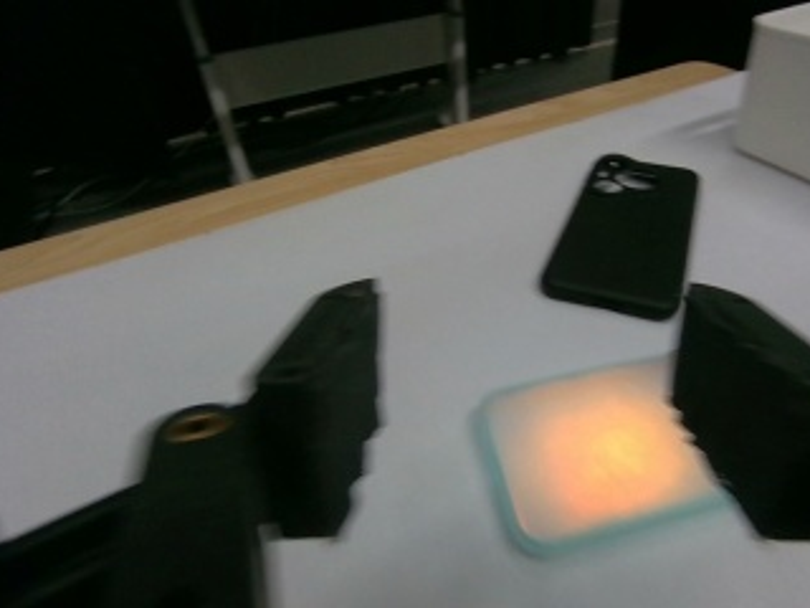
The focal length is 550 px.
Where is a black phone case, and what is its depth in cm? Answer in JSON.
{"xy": [618, 259], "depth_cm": 31.5}
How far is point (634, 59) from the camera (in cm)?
144.8
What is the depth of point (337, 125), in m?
2.036
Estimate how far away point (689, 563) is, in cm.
19.4
